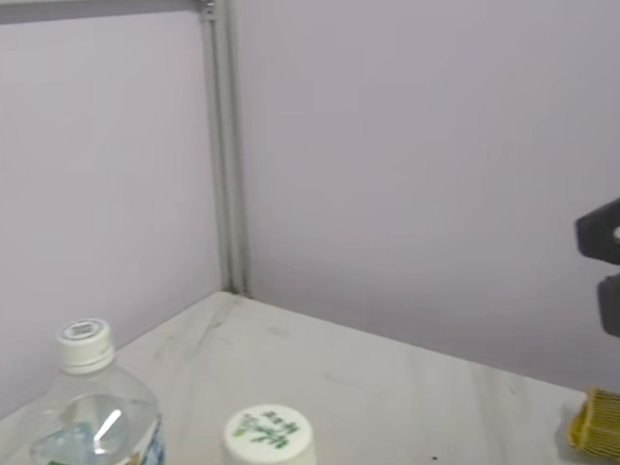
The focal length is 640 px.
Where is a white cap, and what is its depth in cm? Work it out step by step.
Location: (266, 457)
Edge pixels: (222, 457), (315, 457)
Size in pixels = 315 - 222 = 93 px
Actual size ~ 2.9 cm
Depth = focal length * actual size / size in pixels = 640 * 2.9 / 93 = 20.0 cm
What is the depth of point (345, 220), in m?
0.809
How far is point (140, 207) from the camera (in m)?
0.784
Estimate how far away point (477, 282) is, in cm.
72.2
